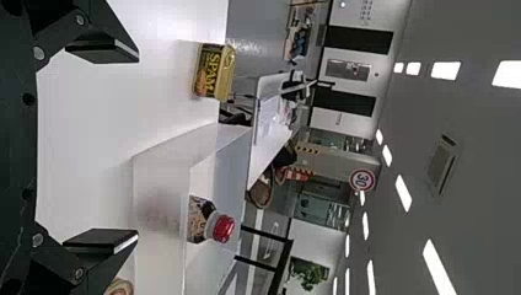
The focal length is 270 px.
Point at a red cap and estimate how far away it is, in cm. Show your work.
Location: (225, 225)
Edges: (220, 240), (228, 216)
Span in the image = √((228 − 220)² + (240 − 216)²) = 25 px
Actual span ≈ 3.5 cm
Depth = focal length × actual span ÷ span in the image = 270 × 3.5 ÷ 25 = 37.8 cm
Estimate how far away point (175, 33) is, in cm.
39.4
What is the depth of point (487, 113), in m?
3.087
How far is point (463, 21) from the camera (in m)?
4.325
